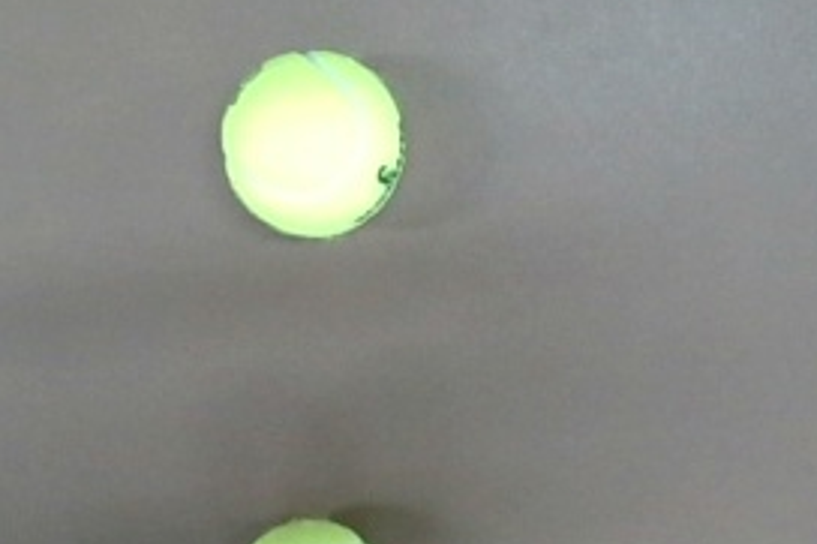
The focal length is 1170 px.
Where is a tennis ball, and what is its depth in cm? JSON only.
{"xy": [310, 127], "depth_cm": 40.8}
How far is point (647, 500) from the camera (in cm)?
50.4
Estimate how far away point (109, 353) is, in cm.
48.9
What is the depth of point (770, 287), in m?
0.478
